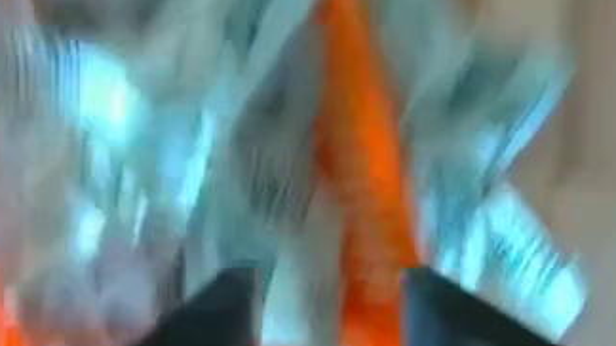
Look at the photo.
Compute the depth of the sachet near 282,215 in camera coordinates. approximately 160 millimeters
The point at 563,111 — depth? approximately 266 millimeters
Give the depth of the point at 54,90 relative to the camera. approximately 142 millimeters
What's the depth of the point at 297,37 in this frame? approximately 165 millimeters
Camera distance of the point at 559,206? approximately 262 millimeters
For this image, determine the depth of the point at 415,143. approximately 228 millimeters
